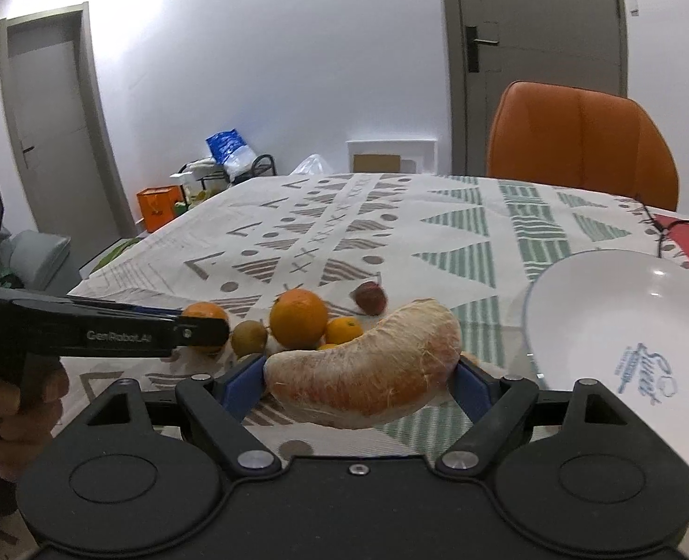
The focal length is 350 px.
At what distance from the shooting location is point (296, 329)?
21.9 cm

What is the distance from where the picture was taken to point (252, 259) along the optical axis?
33.4cm

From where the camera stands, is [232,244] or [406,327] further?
[232,244]

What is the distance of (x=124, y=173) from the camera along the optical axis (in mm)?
2283

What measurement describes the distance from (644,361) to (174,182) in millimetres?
2440

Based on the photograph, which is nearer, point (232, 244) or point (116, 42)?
point (232, 244)

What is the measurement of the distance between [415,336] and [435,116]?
5.384ft

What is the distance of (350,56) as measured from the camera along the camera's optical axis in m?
1.463

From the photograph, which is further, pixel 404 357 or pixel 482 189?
pixel 482 189

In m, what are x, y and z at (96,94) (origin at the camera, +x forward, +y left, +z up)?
(1.840, 1.873, 1.368)

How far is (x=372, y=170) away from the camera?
5.602 ft

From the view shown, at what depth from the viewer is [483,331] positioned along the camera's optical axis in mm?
223

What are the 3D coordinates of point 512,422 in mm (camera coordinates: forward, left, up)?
(67, -37, -32)

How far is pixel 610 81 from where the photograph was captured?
1.049 m

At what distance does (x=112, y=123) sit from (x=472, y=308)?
290.1 centimetres

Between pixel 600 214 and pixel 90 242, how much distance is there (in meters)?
2.937

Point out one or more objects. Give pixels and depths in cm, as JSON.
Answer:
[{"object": "peeled pomelo segment", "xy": [368, 374], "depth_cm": 11.7}, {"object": "dark round fruit", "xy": [370, 298], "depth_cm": 25.0}, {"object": "white bowl", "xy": [629, 313], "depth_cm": 19.6}]

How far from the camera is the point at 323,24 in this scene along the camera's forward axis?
1.396m
